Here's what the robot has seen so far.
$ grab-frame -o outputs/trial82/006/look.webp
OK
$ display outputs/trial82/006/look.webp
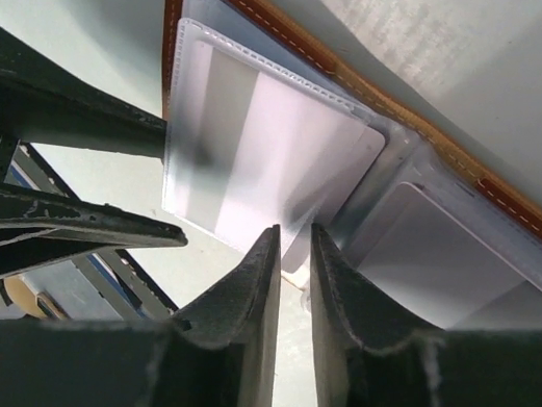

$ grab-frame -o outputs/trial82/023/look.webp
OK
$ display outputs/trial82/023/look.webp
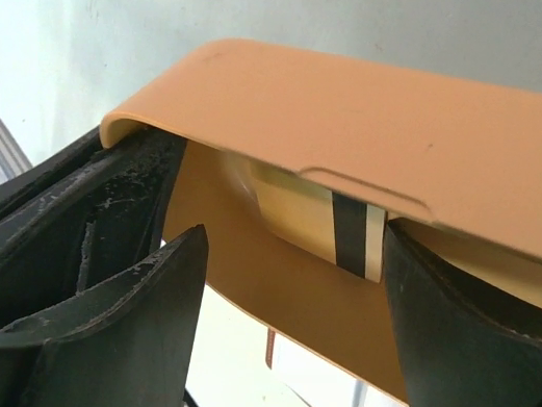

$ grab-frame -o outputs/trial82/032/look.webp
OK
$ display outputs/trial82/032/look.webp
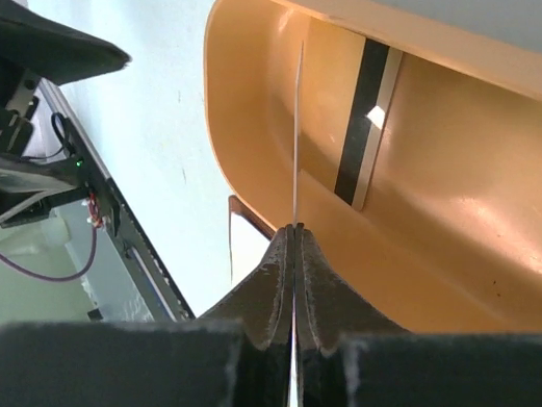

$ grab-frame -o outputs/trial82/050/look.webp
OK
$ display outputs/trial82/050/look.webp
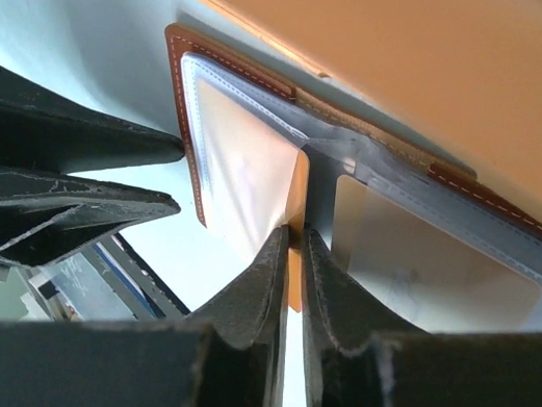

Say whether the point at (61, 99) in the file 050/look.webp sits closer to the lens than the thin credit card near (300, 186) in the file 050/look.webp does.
no
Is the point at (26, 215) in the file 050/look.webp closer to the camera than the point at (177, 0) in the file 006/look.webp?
no
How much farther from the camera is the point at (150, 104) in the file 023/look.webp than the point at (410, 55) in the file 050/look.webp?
55 millimeters
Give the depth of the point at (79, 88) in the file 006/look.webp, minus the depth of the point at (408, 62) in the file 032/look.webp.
-32 millimeters
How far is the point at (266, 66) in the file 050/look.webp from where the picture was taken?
about 133 millimeters
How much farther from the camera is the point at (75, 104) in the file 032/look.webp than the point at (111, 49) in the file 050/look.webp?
441 millimeters
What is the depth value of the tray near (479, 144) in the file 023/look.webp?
about 87 millimeters
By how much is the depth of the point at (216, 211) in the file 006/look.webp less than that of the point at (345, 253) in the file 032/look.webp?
43 millimeters
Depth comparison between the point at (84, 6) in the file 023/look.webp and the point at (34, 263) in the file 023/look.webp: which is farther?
the point at (84, 6) in the file 023/look.webp
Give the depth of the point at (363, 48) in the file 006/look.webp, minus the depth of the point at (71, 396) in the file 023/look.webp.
40 millimeters
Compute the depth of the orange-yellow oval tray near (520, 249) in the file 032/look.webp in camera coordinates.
about 157 millimeters
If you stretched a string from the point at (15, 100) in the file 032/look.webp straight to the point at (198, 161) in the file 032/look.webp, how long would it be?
about 138 millimeters
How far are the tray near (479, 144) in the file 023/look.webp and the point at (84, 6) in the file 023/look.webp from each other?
about 419 millimeters
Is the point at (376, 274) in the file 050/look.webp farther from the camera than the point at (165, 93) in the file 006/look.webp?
no
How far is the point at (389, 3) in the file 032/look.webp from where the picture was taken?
about 171 millimeters
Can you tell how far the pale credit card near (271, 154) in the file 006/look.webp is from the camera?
about 129 millimeters
